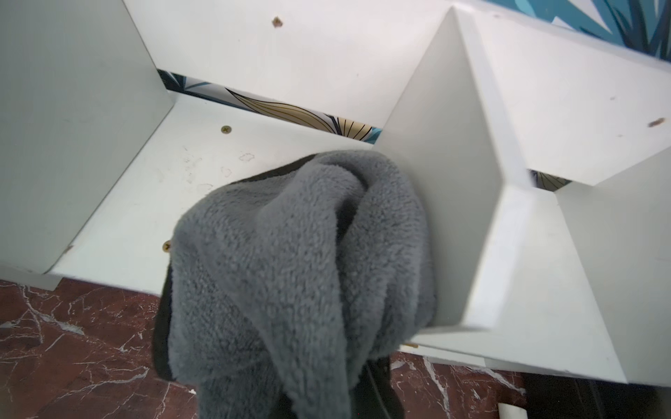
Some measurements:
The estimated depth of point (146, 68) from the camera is 162 millimetres.
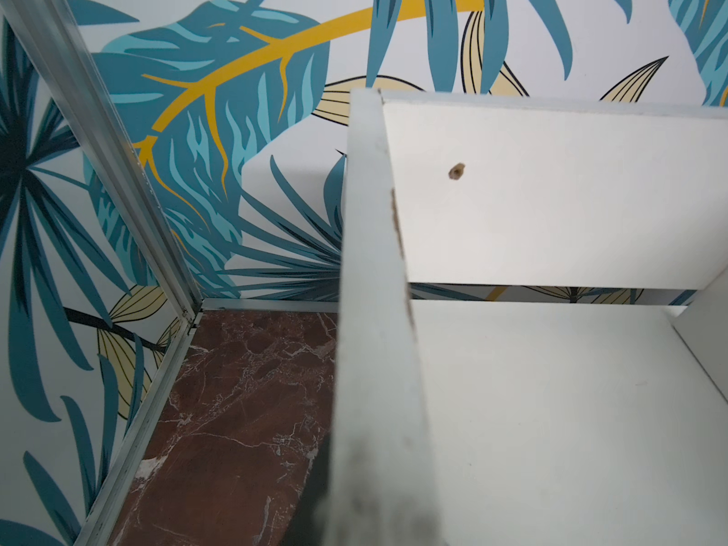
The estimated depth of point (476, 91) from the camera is 324 millimetres.
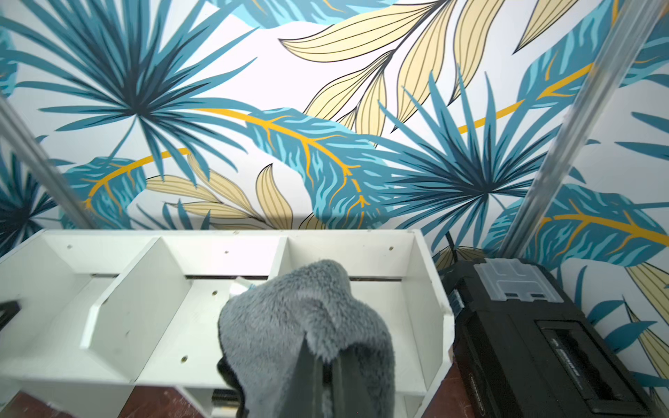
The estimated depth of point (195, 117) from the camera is 520 millimetres.
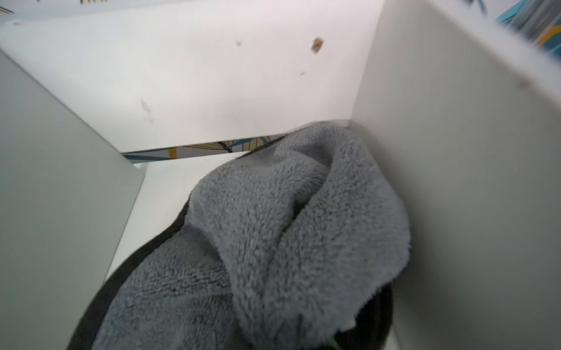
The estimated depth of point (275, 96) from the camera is 119 millimetres.
